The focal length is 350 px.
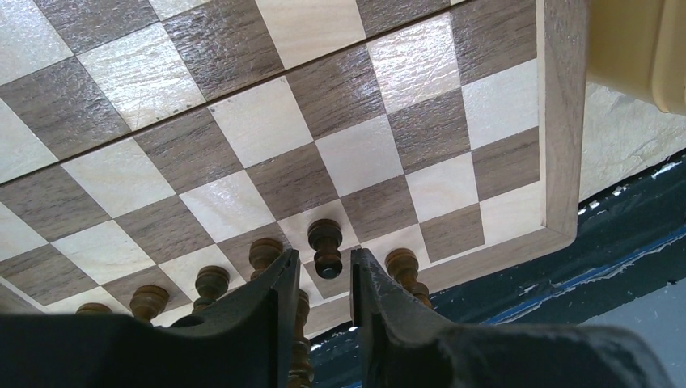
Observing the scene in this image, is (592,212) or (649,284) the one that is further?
(649,284)

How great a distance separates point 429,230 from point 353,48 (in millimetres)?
95

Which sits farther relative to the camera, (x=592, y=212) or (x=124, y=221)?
(x=592, y=212)

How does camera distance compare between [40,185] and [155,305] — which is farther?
[155,305]

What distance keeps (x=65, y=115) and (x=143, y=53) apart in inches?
1.47

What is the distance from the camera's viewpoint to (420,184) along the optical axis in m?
0.158

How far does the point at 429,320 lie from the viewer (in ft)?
0.245

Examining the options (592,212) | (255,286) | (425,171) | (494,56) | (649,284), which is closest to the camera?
(255,286)

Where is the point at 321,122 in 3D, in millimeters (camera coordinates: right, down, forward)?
(-10, -29, 135)

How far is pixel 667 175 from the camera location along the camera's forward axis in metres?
0.205

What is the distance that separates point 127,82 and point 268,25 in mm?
53

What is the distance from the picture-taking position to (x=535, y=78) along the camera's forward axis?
0.137 metres

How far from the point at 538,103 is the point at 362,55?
77 millimetres

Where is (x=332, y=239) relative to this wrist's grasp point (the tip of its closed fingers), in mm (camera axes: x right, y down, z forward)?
(0, -5, 12)

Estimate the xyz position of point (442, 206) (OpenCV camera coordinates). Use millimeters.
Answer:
(45, 4, 167)

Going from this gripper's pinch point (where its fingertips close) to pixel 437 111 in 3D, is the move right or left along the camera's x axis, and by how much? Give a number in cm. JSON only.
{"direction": "right", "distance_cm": 4.3}

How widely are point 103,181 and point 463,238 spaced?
0.541 ft

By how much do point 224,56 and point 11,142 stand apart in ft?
0.276

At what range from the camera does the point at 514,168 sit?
160mm

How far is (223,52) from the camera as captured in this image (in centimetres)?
11.7

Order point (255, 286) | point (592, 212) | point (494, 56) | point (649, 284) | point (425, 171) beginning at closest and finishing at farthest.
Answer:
1. point (255, 286)
2. point (494, 56)
3. point (425, 171)
4. point (592, 212)
5. point (649, 284)

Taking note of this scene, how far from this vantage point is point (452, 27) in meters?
0.122

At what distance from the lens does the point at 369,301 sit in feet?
0.296

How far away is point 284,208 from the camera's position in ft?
0.509

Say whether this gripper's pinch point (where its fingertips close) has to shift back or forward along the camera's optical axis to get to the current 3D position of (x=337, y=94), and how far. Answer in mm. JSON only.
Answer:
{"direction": "back", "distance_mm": 18}

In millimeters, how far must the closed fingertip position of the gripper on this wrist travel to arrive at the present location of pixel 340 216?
21

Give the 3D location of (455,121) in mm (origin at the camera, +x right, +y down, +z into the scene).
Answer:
(44, -31, 143)
